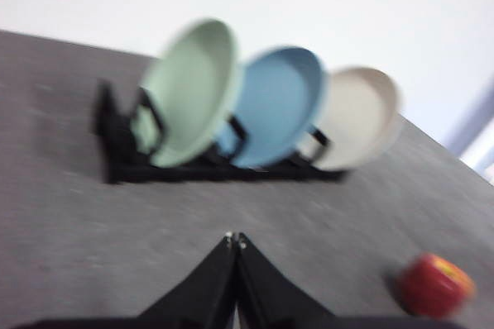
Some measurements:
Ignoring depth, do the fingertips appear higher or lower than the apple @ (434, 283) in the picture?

higher

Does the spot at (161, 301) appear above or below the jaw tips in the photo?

below

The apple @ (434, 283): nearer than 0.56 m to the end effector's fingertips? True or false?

true

